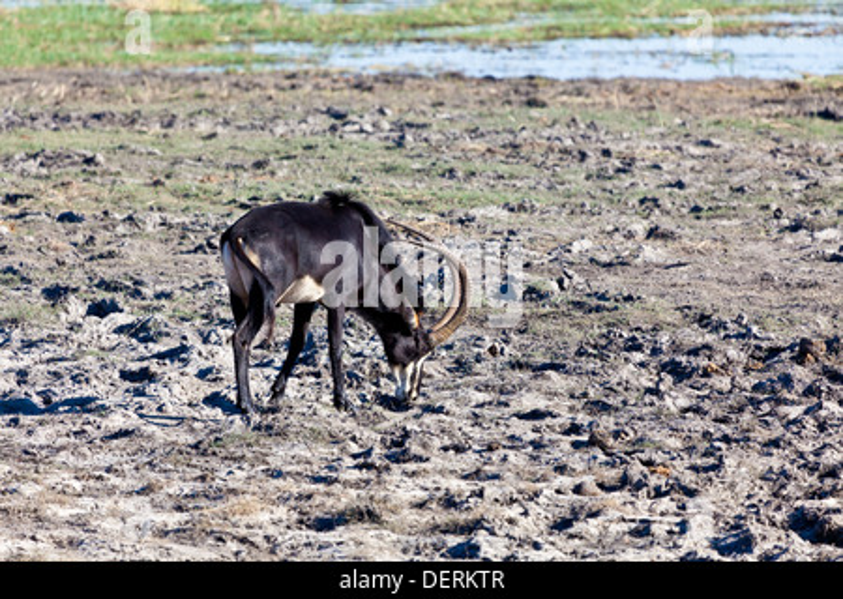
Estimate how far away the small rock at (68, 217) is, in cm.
2489.1
